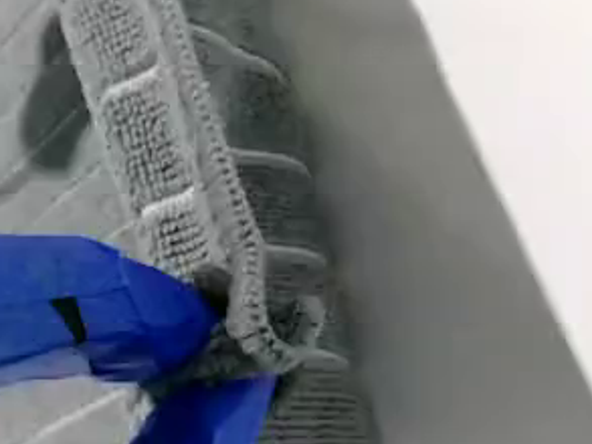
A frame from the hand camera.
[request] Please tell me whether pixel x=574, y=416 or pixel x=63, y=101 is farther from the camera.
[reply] pixel x=63, y=101
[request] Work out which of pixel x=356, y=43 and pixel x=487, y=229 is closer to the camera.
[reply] pixel x=487, y=229
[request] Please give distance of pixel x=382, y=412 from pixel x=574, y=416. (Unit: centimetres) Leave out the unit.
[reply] 5.1
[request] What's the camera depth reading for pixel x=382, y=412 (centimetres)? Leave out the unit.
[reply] 21.5
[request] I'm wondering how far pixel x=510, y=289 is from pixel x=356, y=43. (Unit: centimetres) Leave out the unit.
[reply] 7.9
